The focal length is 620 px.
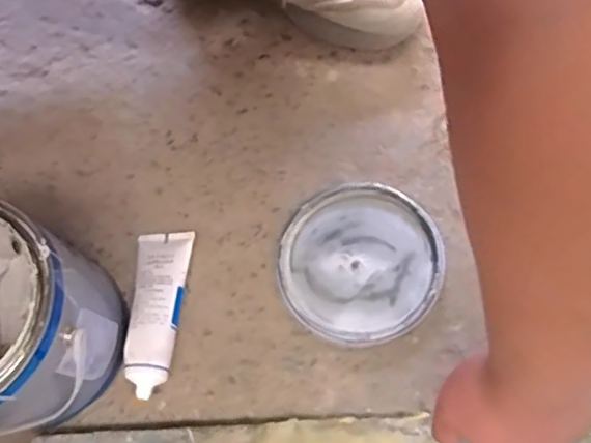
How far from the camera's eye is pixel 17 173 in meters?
0.603

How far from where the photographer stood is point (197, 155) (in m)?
0.602

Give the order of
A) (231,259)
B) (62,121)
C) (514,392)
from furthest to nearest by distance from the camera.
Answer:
1. (62,121)
2. (231,259)
3. (514,392)

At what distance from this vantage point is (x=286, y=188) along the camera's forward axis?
1.903 ft

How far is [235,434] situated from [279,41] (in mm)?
377

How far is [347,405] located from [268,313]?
0.103m

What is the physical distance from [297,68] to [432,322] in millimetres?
280

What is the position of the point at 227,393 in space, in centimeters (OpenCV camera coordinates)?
(-5.8, 14.6, 52.6)

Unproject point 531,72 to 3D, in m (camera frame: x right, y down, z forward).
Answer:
(0.072, -0.045, 0.188)

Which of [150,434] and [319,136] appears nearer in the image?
[150,434]

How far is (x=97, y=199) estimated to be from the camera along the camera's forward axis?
593mm

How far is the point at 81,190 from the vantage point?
59.8 centimetres

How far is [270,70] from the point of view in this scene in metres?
0.623

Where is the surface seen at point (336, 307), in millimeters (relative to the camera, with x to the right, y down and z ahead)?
(36, 75, 540)

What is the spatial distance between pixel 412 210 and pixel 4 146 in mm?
401

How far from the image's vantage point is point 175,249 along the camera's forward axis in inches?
21.98

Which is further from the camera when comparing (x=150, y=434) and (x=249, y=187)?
(x=249, y=187)

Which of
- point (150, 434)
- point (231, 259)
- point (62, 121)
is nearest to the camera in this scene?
point (150, 434)

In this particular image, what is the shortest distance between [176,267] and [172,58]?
0.740 feet

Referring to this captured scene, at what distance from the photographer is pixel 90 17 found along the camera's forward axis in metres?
0.654

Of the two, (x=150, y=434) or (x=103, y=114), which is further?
(x=103, y=114)

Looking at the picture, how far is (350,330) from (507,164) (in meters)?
0.334

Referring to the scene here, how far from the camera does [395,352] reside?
524 mm
